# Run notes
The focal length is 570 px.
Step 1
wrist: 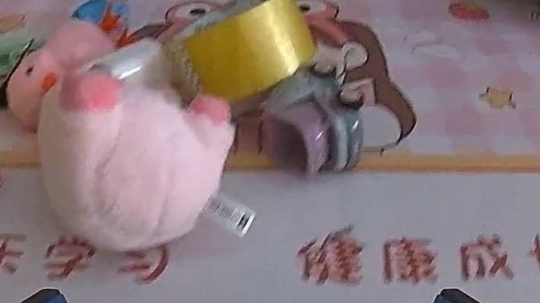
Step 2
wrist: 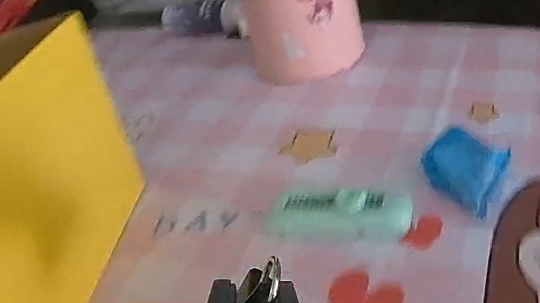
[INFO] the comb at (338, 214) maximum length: 2.8 inches.
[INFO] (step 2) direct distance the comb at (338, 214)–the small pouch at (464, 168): 2.6 inches.
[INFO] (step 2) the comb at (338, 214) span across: 1.0 inches.
